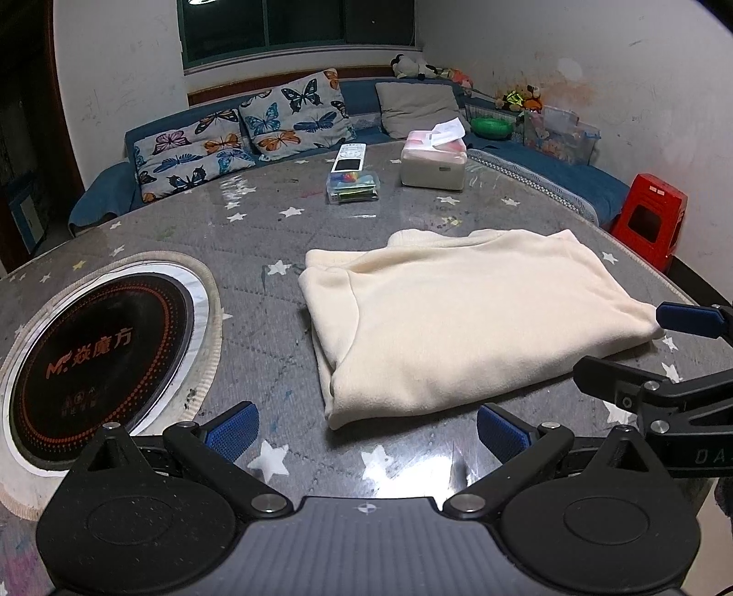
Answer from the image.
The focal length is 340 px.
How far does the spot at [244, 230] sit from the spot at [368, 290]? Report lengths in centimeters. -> 20.0 centimeters
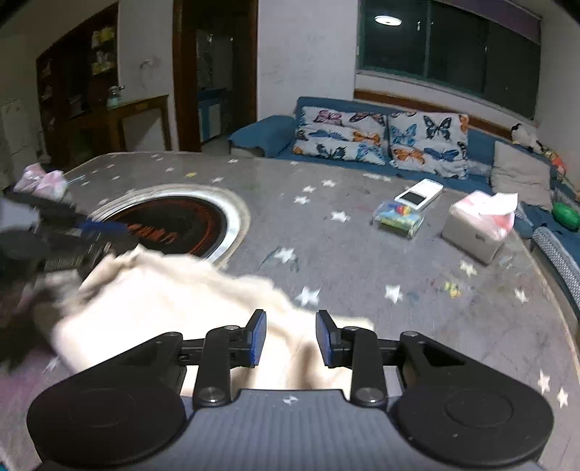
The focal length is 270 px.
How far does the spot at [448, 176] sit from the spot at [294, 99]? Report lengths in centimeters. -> 129.9 centimeters
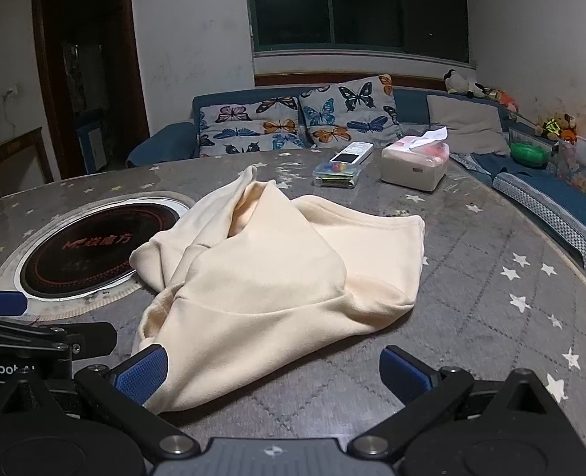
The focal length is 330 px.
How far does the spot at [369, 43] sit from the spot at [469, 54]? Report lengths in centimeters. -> 105.6 centimeters
